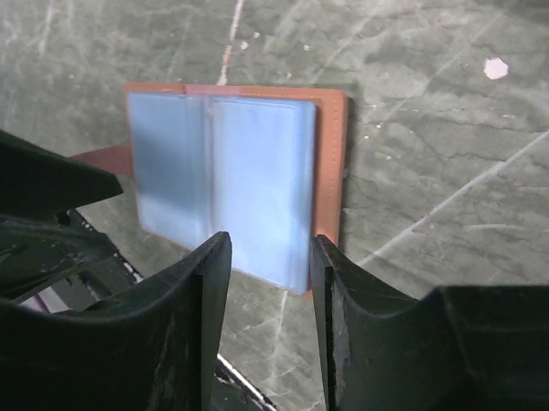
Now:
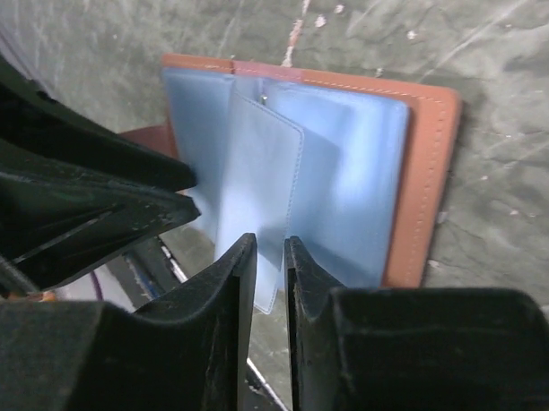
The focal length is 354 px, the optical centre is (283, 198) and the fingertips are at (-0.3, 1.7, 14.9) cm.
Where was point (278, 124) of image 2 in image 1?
[225, 132]
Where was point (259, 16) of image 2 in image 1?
[198, 46]
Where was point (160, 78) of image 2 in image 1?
[117, 106]
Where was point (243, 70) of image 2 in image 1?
[193, 90]
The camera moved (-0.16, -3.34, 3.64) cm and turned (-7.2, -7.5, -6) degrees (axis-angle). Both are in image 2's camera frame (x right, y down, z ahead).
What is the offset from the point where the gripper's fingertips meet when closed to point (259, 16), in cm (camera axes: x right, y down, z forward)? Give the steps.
In image 1: (198, 46)
Lens distortion: small
Without the rotation = (198, 46) rotated by (7.2, 7.5, 6) degrees = (261, -12)
Parallax in y = -12 - 16 = -28 px
Pixels from centre = -12 - 198 = -210 px
Depth = (focal length · move down - pixels from centre · move ahead) / parallax = (354 · (-3.34) - (-210) · 3.64) / (-28) = (-1182.36 - (-764.4)) / (-28) = -417.96 / (-28) = 14.9 cm
Right of the camera = (x - centre x) · depth / focal length = (259 - 283) · 14.9 / 354 = -1.0 cm
Down from the camera = (y - centre y) · depth / focal length = (16 - 198) · 14.9 / 354 = -7.7 cm
From the fingertips = (right, down, depth) - fingertips = (-1.0, -7.7, 14.9) - (-0.3, 1.7, 14.9) = (-0.7, -9.4, 0.0) cm
Between the fingers? no
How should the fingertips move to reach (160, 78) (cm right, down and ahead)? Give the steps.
In image 1: (117, 106)
Lens distortion: small
Without the rotation = (117, 106) rotated by (7.2, 7.5, 6) degrees = (177, 48)
Parallax in y = 48 - 78 = -30 px
Pixels from centre = 48 - 198 = -150 px
Depth = (focal length · move down - pixels from centre · move ahead) / parallax = (354 · (-3.34) - (-150) · 3.64) / (-30) = (-1182.36 - (-546)) / (-30) = -636.36 / (-30) = 21.2 cm
Right of the camera = (x - centre x) · depth / focal length = (160 - 283) · 21.2 / 354 = -7.4 cm
Down from the camera = (y - centre y) · depth / focal length = (78 - 198) · 21.2 / 354 = -7.2 cm
From the fingertips = (right, down, depth) - fingertips = (-7.4, -7.2, 21.2) - (-0.3, 1.7, 14.9) = (-7.1, -8.9, 6.3) cm
Between the fingers? no
